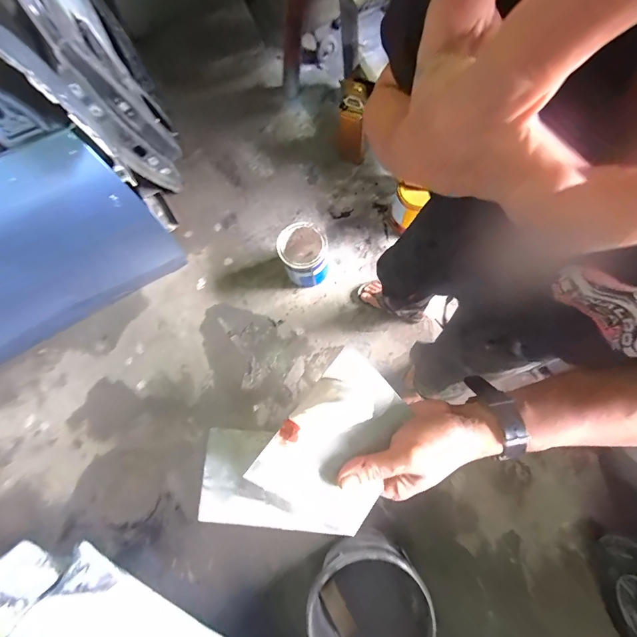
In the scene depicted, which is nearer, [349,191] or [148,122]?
[148,122]

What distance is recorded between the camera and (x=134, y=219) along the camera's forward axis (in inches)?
49.80

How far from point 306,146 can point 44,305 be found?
1196 mm

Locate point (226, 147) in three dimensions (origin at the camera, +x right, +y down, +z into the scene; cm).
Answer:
(-40.7, -75.5, 164.2)

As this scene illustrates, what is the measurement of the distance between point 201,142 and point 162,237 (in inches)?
22.07

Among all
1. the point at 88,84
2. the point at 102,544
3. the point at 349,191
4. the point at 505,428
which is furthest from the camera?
the point at 349,191

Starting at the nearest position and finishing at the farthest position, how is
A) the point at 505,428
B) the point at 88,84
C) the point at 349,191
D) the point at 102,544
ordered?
the point at 505,428 → the point at 88,84 → the point at 102,544 → the point at 349,191

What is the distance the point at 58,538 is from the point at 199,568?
49.0cm

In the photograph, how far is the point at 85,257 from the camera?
1274 millimetres

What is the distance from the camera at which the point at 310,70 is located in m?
1.702

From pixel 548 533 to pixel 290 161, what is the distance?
5.605ft

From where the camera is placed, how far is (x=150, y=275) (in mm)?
1471

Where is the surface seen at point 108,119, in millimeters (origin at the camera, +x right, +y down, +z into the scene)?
(-665, -629, 1176)

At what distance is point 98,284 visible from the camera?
137.5 cm

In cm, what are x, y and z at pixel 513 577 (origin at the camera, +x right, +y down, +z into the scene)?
(82.8, 110.0, 158.0)

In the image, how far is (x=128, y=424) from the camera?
4.546ft

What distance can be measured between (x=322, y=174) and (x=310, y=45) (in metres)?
0.604

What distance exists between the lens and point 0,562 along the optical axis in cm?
93.3

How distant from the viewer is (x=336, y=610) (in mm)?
1121

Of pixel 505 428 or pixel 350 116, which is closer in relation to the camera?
pixel 505 428

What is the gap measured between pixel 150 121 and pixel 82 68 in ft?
0.854

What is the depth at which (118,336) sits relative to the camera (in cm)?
150.9

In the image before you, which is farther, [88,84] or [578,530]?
[578,530]
